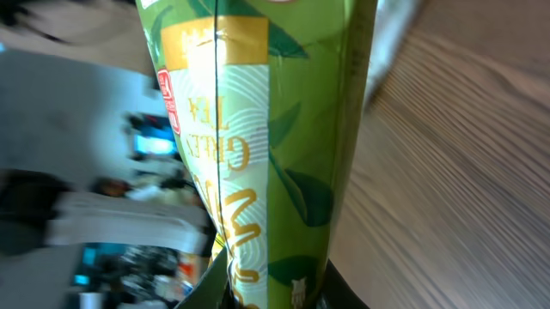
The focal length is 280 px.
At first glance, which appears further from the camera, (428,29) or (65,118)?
(65,118)

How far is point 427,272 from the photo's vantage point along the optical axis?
25.5 centimetres

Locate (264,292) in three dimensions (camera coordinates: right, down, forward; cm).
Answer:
(-0.2, 3.3, 6.6)

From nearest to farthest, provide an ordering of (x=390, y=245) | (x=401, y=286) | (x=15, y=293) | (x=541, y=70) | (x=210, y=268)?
(x=210, y=268) → (x=541, y=70) → (x=401, y=286) → (x=390, y=245) → (x=15, y=293)

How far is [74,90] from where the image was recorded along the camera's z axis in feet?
8.690

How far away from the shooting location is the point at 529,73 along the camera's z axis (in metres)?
0.202

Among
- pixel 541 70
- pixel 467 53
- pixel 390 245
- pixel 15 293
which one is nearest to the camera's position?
pixel 541 70

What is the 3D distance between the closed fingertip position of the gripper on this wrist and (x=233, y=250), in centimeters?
3.3

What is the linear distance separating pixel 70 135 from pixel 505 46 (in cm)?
329.1

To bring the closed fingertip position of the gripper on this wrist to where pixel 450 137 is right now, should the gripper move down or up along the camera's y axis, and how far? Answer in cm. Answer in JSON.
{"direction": "up", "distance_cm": 4.9}

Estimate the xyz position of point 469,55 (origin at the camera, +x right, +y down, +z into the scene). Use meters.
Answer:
(0.176, -0.087, 0.245)

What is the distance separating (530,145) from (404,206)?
0.401ft

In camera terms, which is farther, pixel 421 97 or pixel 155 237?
pixel 155 237

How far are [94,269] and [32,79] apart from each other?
1822 mm

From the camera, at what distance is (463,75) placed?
0.248 m

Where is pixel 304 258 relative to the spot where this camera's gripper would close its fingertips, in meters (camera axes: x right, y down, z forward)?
(0.008, -0.010, -0.029)

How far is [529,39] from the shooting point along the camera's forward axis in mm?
204

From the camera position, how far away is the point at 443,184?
9.93 inches

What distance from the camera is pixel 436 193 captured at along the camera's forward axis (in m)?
0.258

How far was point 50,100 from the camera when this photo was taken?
2606 mm

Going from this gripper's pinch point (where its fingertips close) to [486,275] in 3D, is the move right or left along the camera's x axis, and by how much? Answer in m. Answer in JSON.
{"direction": "right", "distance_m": 0.163}

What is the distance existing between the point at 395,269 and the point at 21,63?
3370mm

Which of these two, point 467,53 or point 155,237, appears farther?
point 155,237

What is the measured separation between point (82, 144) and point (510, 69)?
3258 mm

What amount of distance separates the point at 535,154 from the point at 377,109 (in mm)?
175

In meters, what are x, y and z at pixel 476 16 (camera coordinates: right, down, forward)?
(0.181, -0.121, 0.244)

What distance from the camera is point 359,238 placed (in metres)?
0.348
